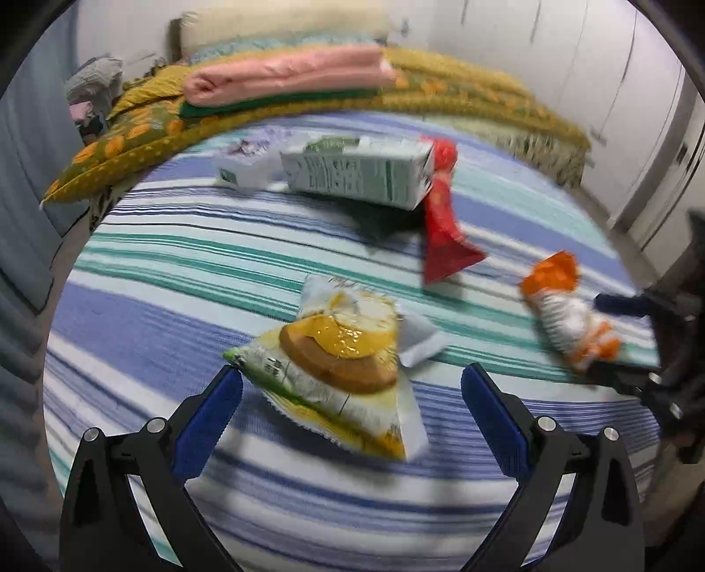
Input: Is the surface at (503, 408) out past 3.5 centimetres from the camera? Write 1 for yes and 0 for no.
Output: 1
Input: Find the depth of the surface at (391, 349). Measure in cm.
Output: About 10.0 centimetres.
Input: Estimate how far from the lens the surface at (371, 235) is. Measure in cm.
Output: Its depth is about 20.3 centimetres.
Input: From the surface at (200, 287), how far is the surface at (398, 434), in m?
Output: Approximately 0.153 metres.
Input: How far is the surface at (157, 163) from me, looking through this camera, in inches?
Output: Maybe 10.8 inches.
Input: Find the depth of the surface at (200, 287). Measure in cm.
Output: 16.4 centimetres from the camera.
